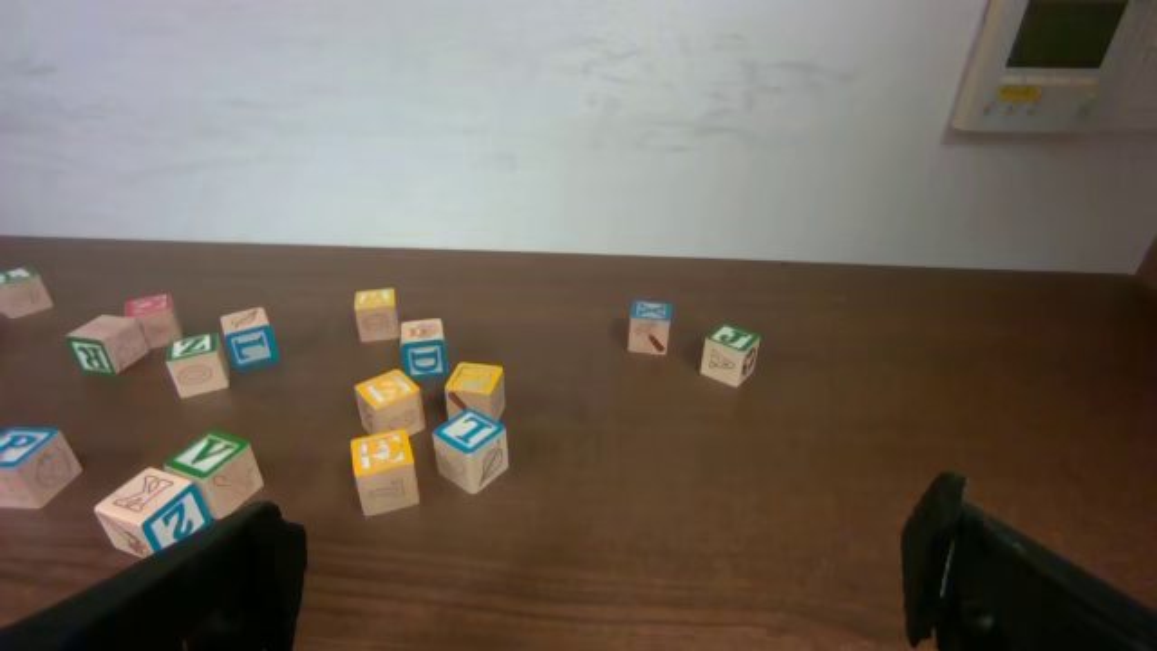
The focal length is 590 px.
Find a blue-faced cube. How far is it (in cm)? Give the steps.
Location: (246, 328)
Edge pixels: (242, 311), (256, 365)
Span in pixels = sqrt((256 - 242)^2 + (365 - 311)^2) = 56 px
Physical span ≈ 4.2 cm
Distance from the camera = focal length * physical span / span in pixels = 590 * 4.2 / 56 = 44.2 cm
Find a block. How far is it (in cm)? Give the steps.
Location: (38, 460)
Edge pixels: (40, 427), (40, 507)
Span in pixels = 507 - 427 = 80 px
Physical span ≈ 4.3 cm
Distance from the camera = focal length * physical span / span in pixels = 590 * 4.3 / 80 = 31.7 cm
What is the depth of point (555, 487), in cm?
33.5
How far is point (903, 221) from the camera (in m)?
0.601
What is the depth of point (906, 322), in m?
0.514
